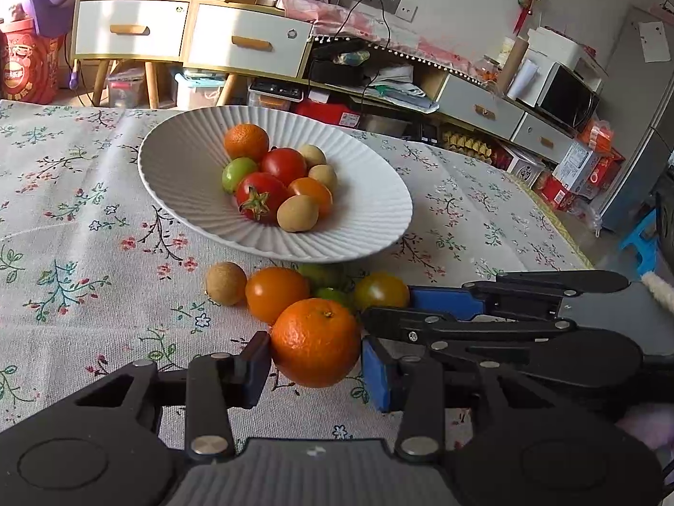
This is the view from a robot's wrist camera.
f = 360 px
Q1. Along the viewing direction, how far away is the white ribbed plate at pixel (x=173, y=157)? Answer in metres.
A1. 0.243m

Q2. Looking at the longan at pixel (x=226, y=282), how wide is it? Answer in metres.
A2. 0.023m

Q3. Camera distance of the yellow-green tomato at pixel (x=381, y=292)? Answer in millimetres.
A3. 202mm

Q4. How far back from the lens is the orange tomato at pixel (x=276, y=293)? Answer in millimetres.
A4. 189mm

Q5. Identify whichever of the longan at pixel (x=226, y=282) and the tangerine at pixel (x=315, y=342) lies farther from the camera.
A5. the longan

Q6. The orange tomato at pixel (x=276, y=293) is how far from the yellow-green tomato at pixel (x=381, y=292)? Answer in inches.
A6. 2.4in

